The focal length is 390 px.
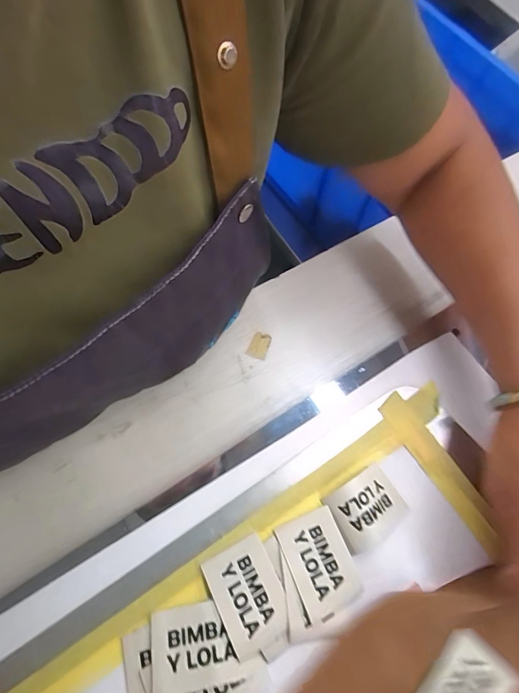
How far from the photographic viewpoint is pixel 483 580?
250mm

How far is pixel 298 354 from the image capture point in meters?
0.345

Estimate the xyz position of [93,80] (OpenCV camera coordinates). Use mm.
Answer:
(-67, -108, 159)

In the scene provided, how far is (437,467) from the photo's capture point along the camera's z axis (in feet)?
0.967

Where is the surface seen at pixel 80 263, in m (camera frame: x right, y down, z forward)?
(-0.090, -0.042, 0.196)

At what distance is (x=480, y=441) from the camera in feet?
1.005

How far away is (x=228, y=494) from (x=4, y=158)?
0.236 m

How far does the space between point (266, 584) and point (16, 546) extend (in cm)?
16.9

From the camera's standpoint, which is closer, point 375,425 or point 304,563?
point 304,563

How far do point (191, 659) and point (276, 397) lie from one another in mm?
178

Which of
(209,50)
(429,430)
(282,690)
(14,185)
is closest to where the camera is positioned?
(14,185)

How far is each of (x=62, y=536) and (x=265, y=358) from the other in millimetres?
197

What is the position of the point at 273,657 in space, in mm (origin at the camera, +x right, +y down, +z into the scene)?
(8, 187, 235)

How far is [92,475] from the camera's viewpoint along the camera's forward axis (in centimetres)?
28.6

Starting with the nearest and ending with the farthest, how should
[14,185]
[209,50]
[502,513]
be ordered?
1. [14,185]
2. [209,50]
3. [502,513]

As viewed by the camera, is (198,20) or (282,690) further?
(282,690)

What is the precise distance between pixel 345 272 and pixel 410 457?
185 mm

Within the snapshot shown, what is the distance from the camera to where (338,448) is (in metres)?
0.296

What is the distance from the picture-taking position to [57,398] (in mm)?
202

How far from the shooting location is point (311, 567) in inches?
10.02

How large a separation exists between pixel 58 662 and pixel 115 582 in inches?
1.83

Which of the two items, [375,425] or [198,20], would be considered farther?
[375,425]

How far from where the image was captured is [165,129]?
0.180 m
